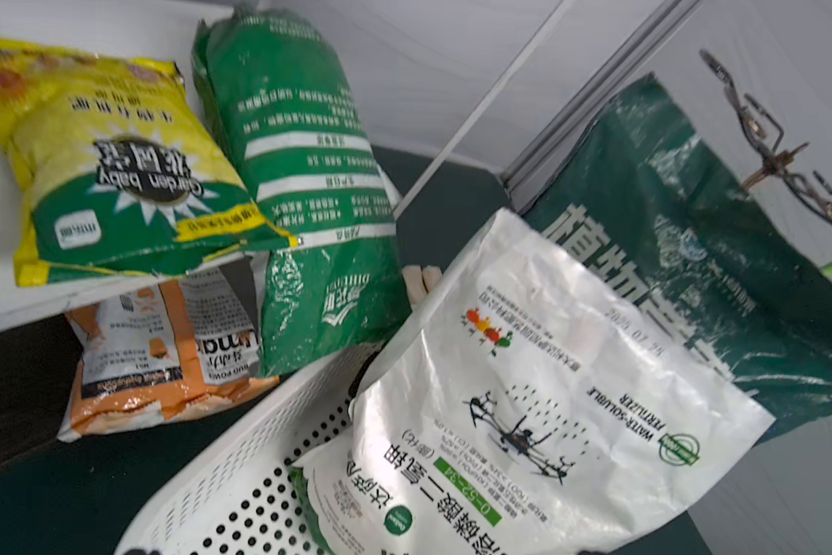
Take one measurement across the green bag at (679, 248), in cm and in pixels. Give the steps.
True size ≈ 21.2 cm
Edge pixels: (581, 138), (828, 414)
Apparent size = √((828 − 581)² + (414 − 138)²) = 370 px
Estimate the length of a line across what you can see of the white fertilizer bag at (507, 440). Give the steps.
True size ≈ 18.1 cm
Edge pixels: (391, 340), (626, 543)
Apparent size = √((626 − 391)² + (543 − 340)²) = 311 px
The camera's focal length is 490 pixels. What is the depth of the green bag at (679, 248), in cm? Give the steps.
Depth = focal length × true size / apparent size = 490 × 21.2 / 370 = 28.1 cm
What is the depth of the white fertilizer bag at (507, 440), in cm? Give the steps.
Depth = focal length × true size / apparent size = 490 × 18.1 / 311 = 28.5 cm
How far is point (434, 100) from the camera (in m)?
0.73
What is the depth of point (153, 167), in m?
0.21
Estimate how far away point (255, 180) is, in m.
0.25
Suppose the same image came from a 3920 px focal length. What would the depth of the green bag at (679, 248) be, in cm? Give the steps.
Depth = focal length × true size / apparent size = 3920 × 21.2 / 370 = 224.6 cm
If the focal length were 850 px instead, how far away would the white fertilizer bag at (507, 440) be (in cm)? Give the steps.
Depth = focal length × true size / apparent size = 850 × 18.1 / 311 = 49.5 cm
